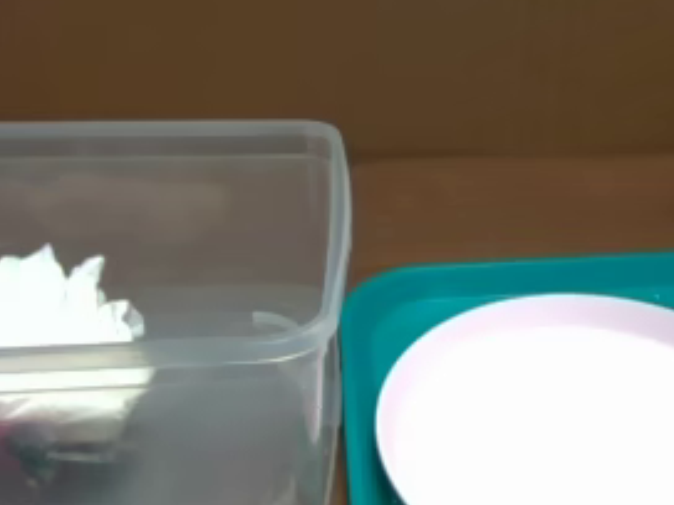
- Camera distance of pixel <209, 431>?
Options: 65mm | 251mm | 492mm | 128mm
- 251mm
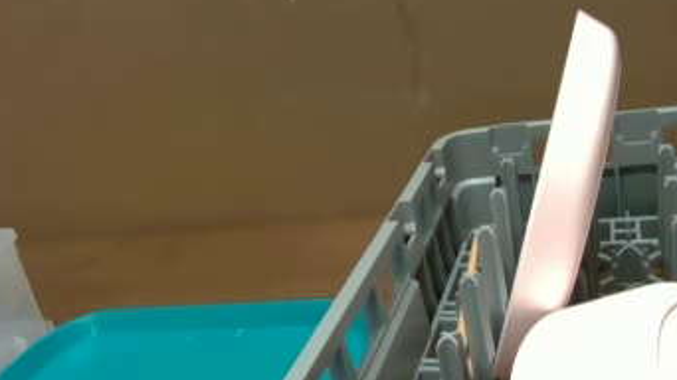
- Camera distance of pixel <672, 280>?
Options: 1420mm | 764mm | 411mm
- 411mm
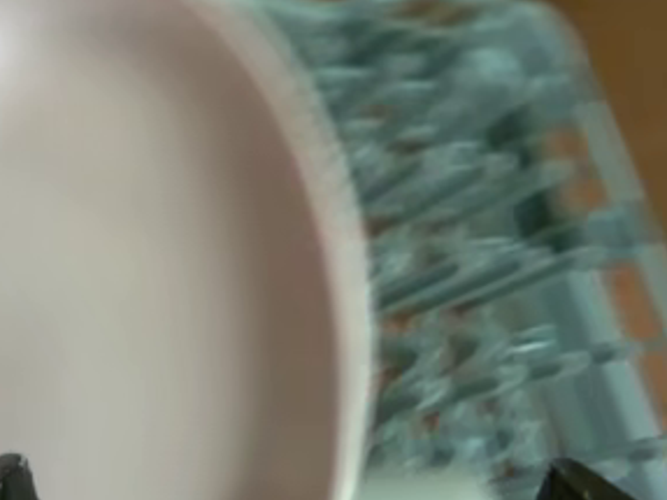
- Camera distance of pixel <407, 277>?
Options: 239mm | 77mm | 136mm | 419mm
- 419mm
